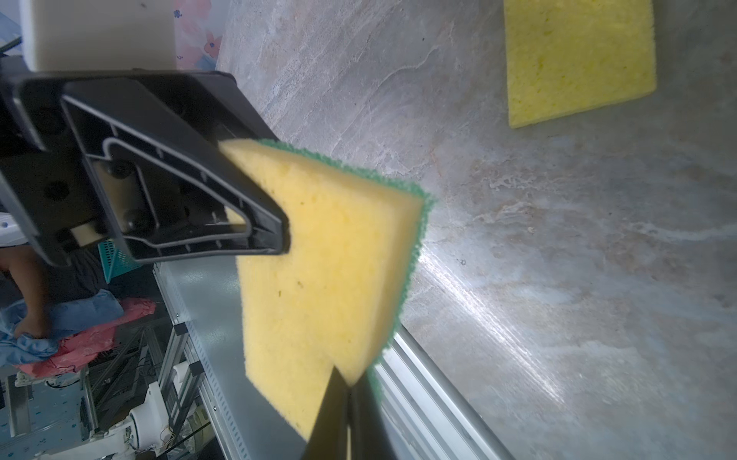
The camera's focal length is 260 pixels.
Q: Estimate the camera's range to the spot at pixel (537, 438). (in mm)
A: That's 219 millimetres.
Q: Find the depth of the spot at pixel (569, 210). (in mm)
A: The camera is 197 millimetres from the spot at pixel (569, 210).
Q: distance from camera to the spot at pixel (594, 341) in mm?
A: Maybe 194 millimetres.
Q: If you stretched a string from the spot at pixel (594, 341) straight to the spot at pixel (385, 96), how long would it be in mm?
A: 275 millimetres or so.
Q: Determine the distance from the spot at pixel (569, 210) to the spot at pixel (591, 378). (in mm)
A: Approximately 121 millimetres.
Q: Give me the range from the camera to the spot at pixel (575, 36). (in mm)
A: Looks like 176 millimetres.
Q: How much distance separates the camera from the spot at pixel (385, 96) in mm?
A: Looks like 283 millimetres.
